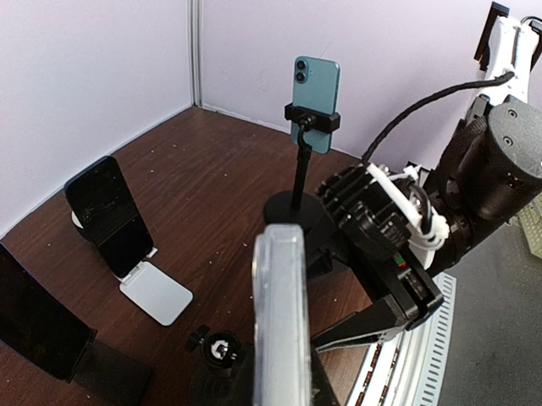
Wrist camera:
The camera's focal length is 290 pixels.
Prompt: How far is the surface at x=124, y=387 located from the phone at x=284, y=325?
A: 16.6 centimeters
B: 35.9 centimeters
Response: B: 35.9 centimeters

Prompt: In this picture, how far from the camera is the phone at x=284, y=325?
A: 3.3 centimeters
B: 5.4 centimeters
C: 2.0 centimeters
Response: B: 5.4 centimeters

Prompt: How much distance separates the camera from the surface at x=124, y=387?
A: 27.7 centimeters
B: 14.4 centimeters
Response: A: 27.7 centimeters

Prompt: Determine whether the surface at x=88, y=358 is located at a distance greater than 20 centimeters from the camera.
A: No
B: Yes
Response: B: Yes

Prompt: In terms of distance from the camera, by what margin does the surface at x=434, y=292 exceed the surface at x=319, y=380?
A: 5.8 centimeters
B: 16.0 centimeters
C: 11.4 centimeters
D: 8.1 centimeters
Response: D: 8.1 centimeters

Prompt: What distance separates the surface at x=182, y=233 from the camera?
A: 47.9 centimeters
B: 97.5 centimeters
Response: A: 47.9 centimeters

